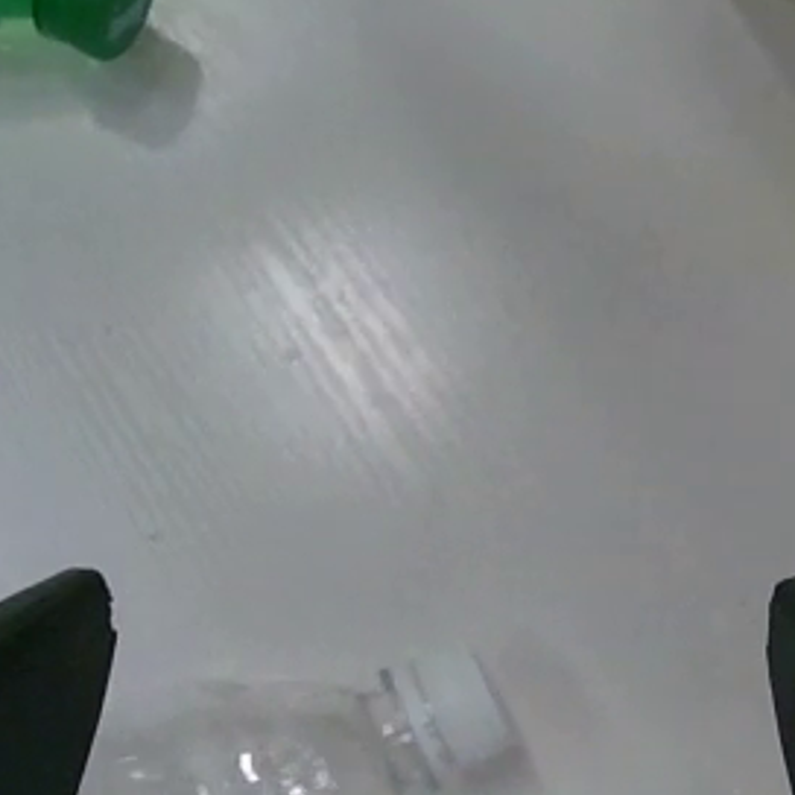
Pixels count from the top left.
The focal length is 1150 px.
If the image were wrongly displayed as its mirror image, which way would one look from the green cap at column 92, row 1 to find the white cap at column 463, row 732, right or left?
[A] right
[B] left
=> B
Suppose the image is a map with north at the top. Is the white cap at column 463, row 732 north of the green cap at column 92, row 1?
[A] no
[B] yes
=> A
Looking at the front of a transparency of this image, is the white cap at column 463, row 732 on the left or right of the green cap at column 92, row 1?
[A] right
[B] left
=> A
